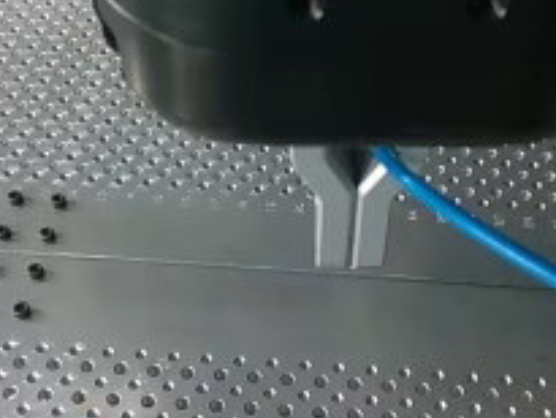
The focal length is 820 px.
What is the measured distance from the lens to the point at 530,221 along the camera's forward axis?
0.571m

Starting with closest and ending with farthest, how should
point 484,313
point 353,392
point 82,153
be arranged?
1. point 353,392
2. point 484,313
3. point 82,153

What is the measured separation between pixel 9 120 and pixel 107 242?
148 millimetres

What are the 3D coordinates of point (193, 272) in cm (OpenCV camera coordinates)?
(-5.5, 4.2, 54.0)

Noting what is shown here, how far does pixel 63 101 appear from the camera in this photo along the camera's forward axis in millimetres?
646

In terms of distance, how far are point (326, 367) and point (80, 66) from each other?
1.100 feet

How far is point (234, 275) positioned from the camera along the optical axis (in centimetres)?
53.8

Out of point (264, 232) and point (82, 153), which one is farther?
point (82, 153)

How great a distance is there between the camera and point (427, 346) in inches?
19.91

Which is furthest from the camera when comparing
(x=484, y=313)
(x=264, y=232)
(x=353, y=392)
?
(x=264, y=232)

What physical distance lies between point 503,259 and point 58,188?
0.312 meters

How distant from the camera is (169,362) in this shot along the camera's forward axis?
49.7 centimetres

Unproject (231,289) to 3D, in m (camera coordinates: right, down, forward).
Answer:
(-0.030, 0.052, 0.531)

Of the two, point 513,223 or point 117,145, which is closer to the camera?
point 513,223

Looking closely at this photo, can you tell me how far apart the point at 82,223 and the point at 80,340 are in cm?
9.3

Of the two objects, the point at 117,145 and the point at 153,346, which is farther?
the point at 117,145

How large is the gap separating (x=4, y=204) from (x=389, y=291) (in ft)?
0.890

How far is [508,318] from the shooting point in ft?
1.703

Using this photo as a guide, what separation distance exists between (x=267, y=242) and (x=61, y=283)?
0.448 ft

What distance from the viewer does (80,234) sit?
0.559m

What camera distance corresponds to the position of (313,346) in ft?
1.657

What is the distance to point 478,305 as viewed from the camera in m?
0.525

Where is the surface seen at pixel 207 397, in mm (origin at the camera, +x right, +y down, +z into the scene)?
(-41, 110, 482)
